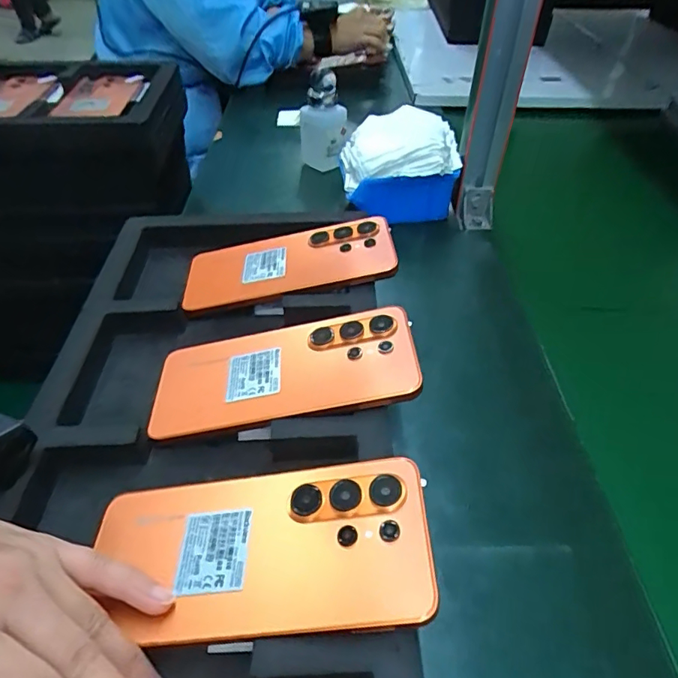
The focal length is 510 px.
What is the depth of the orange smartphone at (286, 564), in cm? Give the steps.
Opposite edges: (106, 604), (434, 560)
Actual size parallel to the image plane ≈ 15.9 cm
Apparent size = √((434 - 106)² + (604 - 560)²) = 331 px
Depth = focal length × actual size / apparent size = 510 × 15.9 / 331 = 24.5 cm
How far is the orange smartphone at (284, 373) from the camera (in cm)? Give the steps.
Opposite edges: (153, 402), (416, 348)
Actual size parallel to the image plane ≈ 17.3 cm
Apparent size = √((416 - 153)² + (402 - 348)²) = 268 px
Depth = focal length × actual size / apparent size = 510 × 17.3 / 268 = 32.9 cm
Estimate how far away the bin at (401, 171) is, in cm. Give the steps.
Opposite edges: (339, 164), (462, 164)
Actual size parallel to the image plane ≈ 15.0 cm
Apparent size = 462 - 339 = 123 px
Depth = focal length × actual size / apparent size = 510 × 15.0 / 123 = 62.2 cm
